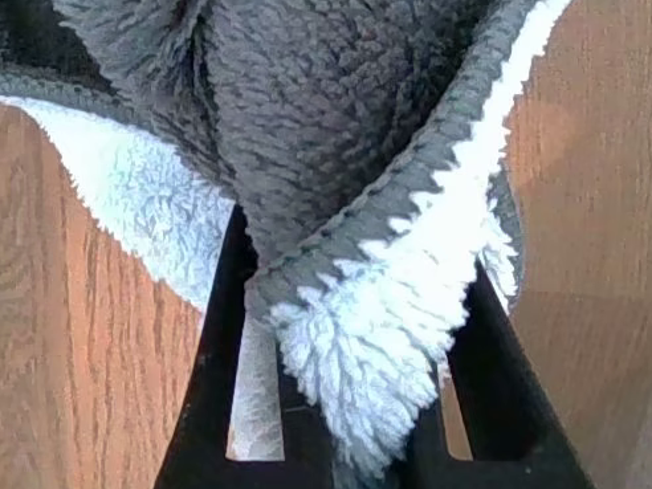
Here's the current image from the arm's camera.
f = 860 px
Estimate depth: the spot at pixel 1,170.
About 468 millimeters
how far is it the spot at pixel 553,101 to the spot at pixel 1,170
About 303 millimeters
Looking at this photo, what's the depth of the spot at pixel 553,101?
About 474 millimeters
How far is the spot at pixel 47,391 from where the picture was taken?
About 530 millimeters
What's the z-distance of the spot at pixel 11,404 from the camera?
About 532 millimeters
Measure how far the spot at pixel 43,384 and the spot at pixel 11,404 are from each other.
About 26 millimeters
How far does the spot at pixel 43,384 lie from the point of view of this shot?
About 528 millimeters
